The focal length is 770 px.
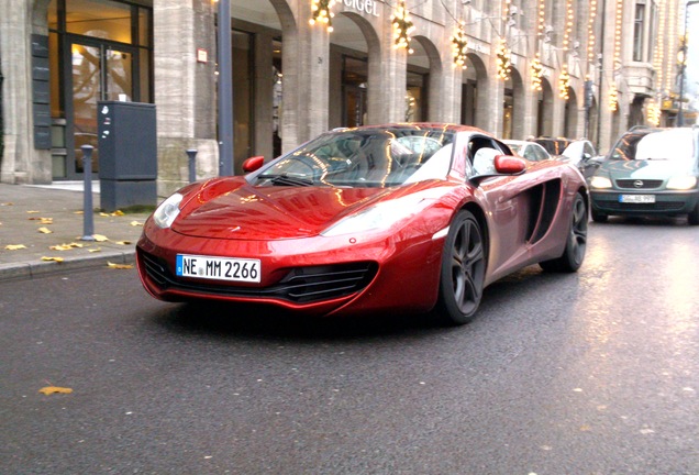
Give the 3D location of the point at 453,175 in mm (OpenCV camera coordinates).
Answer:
(674, -403, 4977)

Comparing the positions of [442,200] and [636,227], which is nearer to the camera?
[442,200]

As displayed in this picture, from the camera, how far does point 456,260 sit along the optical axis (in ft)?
15.3

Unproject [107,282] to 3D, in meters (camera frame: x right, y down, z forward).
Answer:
(-1.94, 0.36, 6.14)

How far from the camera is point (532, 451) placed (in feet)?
9.33

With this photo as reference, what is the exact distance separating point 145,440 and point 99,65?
15.2 meters

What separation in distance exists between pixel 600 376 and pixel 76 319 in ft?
10.3

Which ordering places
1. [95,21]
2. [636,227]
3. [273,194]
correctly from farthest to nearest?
[95,21], [636,227], [273,194]

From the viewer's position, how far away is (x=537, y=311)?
5297 millimetres

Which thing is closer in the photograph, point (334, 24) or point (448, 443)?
point (448, 443)

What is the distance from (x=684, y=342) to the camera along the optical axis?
4.51 m

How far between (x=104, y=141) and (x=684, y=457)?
8873mm

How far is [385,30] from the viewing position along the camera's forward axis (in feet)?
66.5

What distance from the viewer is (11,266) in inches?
238

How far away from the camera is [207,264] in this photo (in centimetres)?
414

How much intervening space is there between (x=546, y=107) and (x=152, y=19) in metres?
22.6

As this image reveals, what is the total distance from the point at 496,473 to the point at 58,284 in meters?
4.37

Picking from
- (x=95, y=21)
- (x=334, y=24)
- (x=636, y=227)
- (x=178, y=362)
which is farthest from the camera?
(x=334, y=24)

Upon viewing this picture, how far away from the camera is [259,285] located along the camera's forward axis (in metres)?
4.05

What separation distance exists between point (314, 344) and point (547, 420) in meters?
1.48

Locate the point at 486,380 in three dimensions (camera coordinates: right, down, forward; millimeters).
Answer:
(659, 691, 3691)

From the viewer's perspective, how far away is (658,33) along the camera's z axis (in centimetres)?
6262

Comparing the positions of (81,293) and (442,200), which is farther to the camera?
(81,293)
